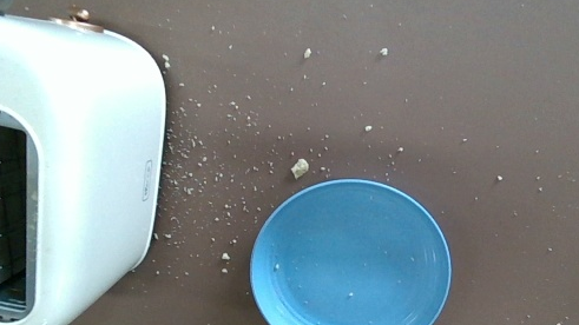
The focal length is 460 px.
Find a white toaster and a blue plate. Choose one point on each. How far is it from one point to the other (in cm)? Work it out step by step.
White toaster: pixel (72, 161), depth ~ 28.8 cm
Blue plate: pixel (351, 270), depth ~ 46.7 cm
Offset in the image plane ~ 20.6 cm
Depth offset = 46.7 - 28.8 = 17.9 cm
Total distance = sqrt(offset in the image plane**2 + depth offset**2) = sqrt(20.6**2 + 17.9**2) = 27.3 cm
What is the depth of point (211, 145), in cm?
43.5
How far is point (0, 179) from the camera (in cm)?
30.0
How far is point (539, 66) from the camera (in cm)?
40.6
